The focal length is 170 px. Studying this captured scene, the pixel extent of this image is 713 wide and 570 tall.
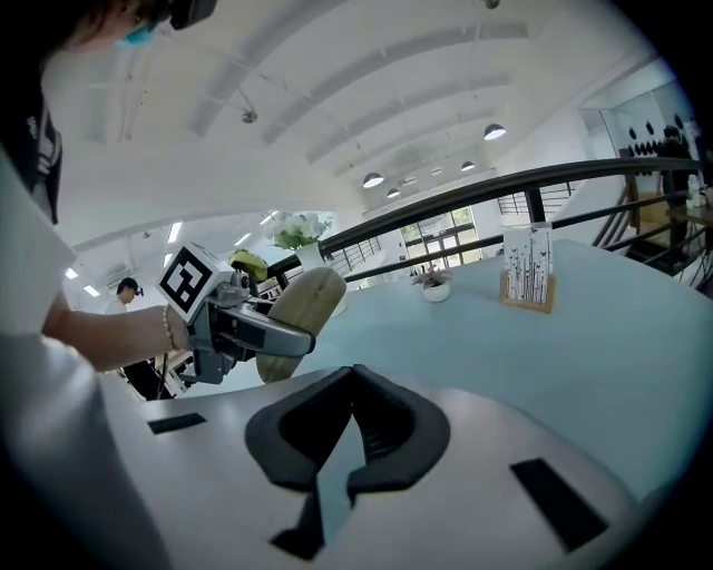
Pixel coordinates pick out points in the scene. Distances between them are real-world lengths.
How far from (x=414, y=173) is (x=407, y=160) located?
2.128 ft

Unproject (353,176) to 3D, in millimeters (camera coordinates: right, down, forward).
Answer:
(-47, -3382, 4929)

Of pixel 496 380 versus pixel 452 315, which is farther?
pixel 452 315

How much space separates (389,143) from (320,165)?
2.055m

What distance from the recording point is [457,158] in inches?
172.89

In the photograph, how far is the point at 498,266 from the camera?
408 millimetres

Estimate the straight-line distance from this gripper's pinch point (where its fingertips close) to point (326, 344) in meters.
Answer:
0.308

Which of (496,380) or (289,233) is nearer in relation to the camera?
(496,380)

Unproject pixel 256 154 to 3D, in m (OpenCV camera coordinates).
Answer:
(-2.038, -2.629, 2.696)

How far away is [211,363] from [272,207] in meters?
3.893

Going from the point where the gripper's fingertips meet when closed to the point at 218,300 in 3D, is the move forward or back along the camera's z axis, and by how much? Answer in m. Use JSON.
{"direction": "forward", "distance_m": 0.038}

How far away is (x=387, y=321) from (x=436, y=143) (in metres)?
6.122

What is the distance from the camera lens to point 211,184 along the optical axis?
2.021 meters

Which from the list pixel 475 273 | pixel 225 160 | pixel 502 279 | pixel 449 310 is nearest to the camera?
pixel 502 279

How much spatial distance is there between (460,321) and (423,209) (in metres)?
0.491

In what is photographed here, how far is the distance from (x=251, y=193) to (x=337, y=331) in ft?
11.698

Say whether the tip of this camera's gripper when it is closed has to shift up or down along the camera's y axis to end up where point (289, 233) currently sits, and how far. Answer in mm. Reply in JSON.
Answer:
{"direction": "up", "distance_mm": 186}

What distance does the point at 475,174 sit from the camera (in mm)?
4670

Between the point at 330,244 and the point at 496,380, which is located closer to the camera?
the point at 496,380

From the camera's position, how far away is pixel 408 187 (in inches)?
224.89

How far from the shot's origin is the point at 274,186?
10.621ft

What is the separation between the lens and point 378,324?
39.6 centimetres

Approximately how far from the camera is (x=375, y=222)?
71.1 cm

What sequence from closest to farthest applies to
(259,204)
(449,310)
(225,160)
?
(449,310) → (225,160) → (259,204)

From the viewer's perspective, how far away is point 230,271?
0.172 m

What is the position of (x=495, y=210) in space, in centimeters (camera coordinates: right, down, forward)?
(458.0, -229.0, 432.6)

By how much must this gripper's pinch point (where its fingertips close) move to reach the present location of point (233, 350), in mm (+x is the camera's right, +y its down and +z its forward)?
(-131, 26, 51)
